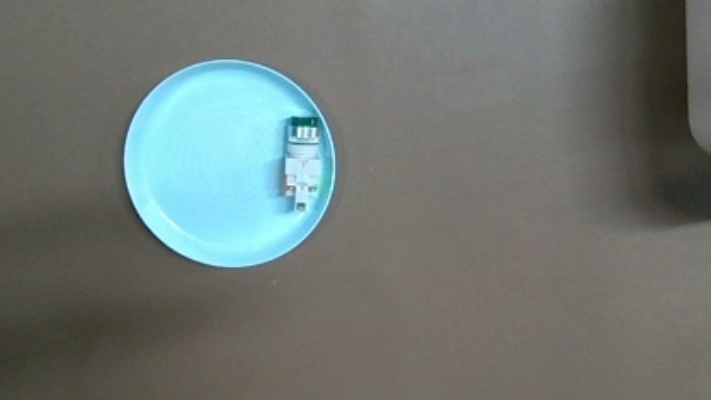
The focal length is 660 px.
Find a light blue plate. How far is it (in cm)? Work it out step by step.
Location: (204, 147)
Endpoints: (125, 163), (334, 163)
Span in pixels = 334 - 125 = 209 px
Actual span ≈ 18.4 cm
Distance = focal length × actual span / span in pixels = 660 × 18.4 / 209 = 58.1 cm
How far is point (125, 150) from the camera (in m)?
0.570
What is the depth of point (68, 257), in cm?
60.8
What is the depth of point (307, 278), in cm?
62.3
